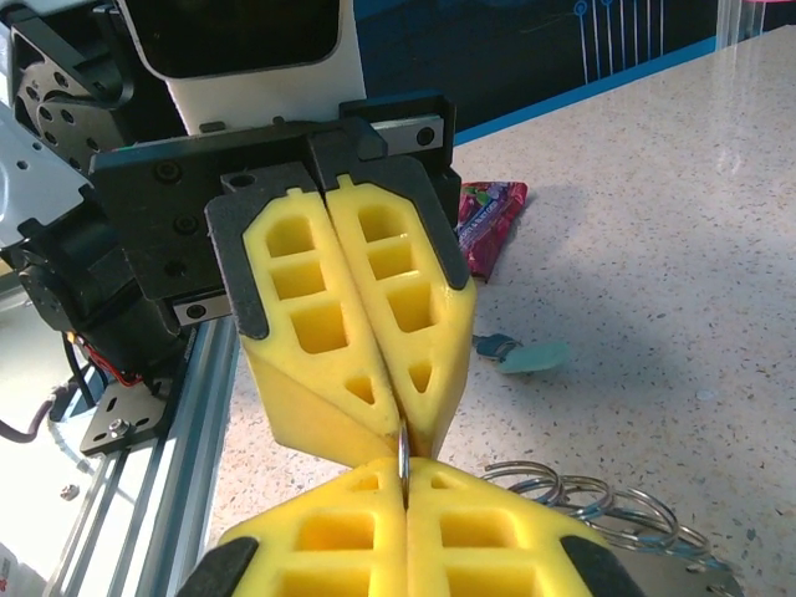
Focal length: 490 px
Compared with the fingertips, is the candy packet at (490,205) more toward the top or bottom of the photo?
top

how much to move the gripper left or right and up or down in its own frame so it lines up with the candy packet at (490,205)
right by 7.5 centimetres / down by 3.8 centimetres

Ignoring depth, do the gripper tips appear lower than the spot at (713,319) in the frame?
yes

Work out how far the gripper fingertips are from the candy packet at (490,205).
roughly 35.5 centimetres

